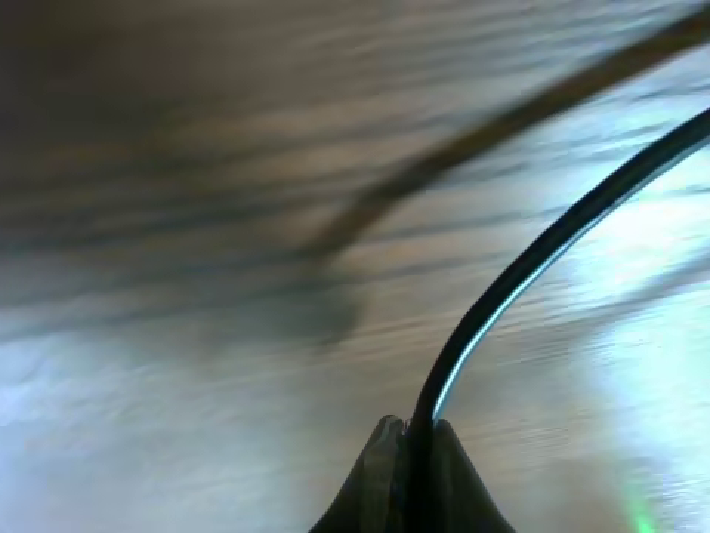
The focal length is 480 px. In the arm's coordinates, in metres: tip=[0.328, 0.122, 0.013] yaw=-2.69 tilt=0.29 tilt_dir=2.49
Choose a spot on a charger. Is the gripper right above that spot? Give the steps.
Charger: at (545, 252)
Where the gripper would land: (407, 343)
Offset right in the picture ≈ 0.026 m
Offset up in the picture ≈ 0.032 m
Picture right, in the arm's axes = (cos(yaw), sin(yaw)) = (cos(-2.69), sin(-2.69)) = (-0.900, -0.436)
Picture up, in the arm's axes = (-sin(yaw), cos(yaw)) = (0.436, -0.900)
Move = offset right · picture right + offset up · picture up = 0.026 · (-0.900, -0.436) + 0.032 · (0.436, -0.900) = (-0.009, -0.040) m
New position = tip + move = (0.328, 0.122) + (-0.009, -0.040) = (0.319, 0.082) m
Length of the move = √((-0.009)² + (-0.040)²) = 0.041 m
Lined up (within 0.02 m)? 0.041 ≥ 0.02, so no
